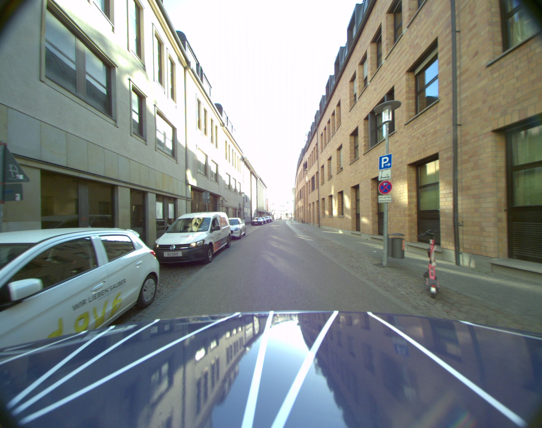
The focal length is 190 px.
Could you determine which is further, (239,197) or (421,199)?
(239,197)

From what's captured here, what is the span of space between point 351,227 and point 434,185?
6853 mm

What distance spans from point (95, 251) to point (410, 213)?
941cm

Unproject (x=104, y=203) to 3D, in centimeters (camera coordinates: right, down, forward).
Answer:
(-583, -43, 663)

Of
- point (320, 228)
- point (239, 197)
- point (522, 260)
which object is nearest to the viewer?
point (522, 260)

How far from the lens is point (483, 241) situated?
4.86 metres

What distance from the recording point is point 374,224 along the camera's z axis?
10602 mm

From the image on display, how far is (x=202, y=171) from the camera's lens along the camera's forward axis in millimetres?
15592

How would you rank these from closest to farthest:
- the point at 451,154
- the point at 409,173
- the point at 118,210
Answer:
the point at 451,154 < the point at 118,210 < the point at 409,173

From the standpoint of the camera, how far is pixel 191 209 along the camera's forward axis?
14813 millimetres

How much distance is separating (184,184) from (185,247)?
27.8 ft

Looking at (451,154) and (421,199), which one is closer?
(451,154)

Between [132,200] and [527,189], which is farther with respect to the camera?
[132,200]

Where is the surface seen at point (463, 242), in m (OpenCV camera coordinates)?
(5.44, 0.74, 5.41)

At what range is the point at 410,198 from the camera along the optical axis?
7619 mm

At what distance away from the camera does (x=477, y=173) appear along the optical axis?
16.4 feet

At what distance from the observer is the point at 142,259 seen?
347 centimetres

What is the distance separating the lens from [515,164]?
4.70 metres

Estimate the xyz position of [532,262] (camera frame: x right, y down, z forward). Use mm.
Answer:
(5885, 1050, 4306)

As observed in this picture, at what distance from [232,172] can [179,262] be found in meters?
21.7

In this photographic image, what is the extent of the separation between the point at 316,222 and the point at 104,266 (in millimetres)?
24737

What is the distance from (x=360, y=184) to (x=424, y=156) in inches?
207

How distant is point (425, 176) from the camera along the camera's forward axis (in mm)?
7540
